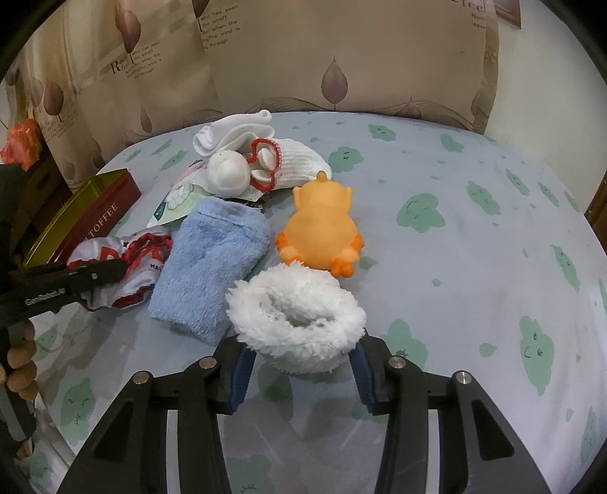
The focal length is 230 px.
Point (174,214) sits 8.4 in from the camera.
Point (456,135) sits 12.6 in from the camera.
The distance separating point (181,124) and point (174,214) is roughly 16.7 in.
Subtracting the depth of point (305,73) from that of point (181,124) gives 5.0 in.
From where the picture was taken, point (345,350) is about 3.7 in away.
